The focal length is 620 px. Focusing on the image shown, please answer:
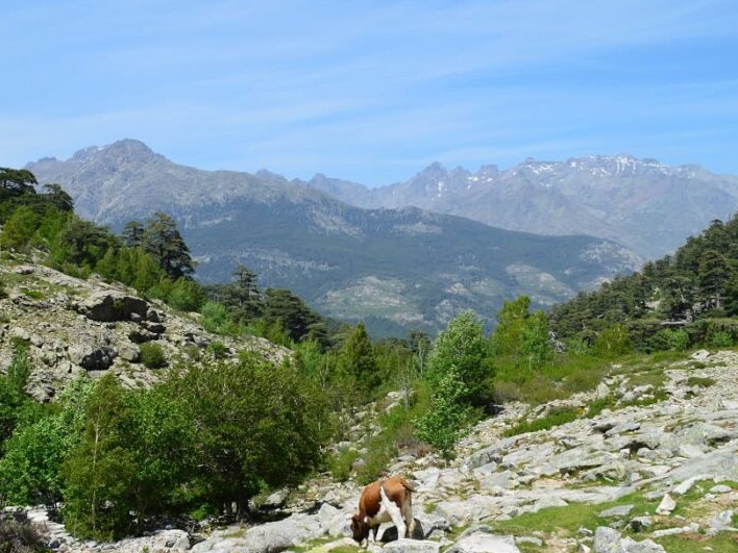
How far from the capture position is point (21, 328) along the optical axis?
188ft

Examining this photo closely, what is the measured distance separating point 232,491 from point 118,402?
6767 mm

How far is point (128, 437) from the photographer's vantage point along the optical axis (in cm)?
2616

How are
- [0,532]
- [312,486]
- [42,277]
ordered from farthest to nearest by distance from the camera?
[42,277]
[312,486]
[0,532]

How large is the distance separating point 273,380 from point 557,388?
104ft

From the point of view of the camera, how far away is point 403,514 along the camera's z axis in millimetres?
14524

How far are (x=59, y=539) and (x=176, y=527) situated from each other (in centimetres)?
509

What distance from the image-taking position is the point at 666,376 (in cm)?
4693

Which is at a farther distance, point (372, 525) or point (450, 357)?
point (450, 357)

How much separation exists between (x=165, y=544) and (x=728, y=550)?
17548 millimetres

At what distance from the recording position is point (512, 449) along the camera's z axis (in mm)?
31620

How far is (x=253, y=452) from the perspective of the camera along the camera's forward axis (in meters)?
27.4

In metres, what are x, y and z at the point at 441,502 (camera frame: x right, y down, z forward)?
(2.32, 7.41, 20.46)

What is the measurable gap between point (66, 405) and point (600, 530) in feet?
94.3

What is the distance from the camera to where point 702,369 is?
4837cm

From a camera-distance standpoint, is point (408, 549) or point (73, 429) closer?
point (408, 549)

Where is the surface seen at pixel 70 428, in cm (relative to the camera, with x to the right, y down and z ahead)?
(-1449, 740, 2865)

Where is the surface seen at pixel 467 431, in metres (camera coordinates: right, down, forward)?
(6.33, 10.18, 41.18)

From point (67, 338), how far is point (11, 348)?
6.07 m

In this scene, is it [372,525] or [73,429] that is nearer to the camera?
[372,525]

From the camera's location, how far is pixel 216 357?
235ft

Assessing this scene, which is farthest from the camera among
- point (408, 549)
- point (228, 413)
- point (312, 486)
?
point (312, 486)

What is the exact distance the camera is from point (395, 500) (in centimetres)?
1461
